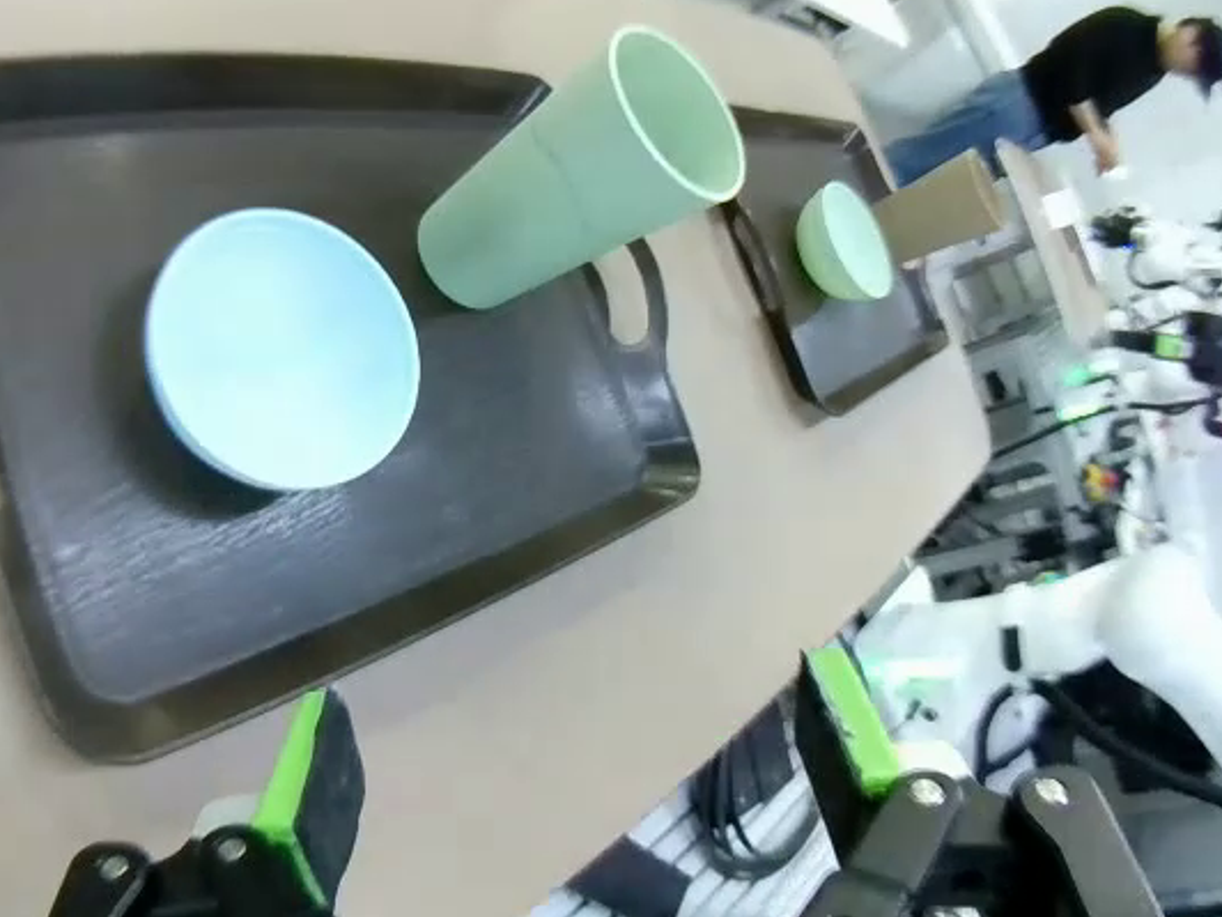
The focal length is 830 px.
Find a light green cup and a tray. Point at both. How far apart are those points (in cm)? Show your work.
Light green cup: pixel (635, 148), depth: about 33.0 cm
Tray: pixel (180, 600), depth: about 31.2 cm
Gap across the image: about 26.1 cm
Depth gap = 33.0 - 31.2 = 1.8 cm
Distance = sqrt(gap across the image^2 + depth gap^2) = sqrt(26.1^2 + 1.8^2) = 26.2 cm
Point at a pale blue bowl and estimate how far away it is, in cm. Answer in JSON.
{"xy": [279, 327], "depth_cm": 33.9}
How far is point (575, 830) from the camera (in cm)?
43.8
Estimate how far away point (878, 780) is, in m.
0.089
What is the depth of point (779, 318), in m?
0.730
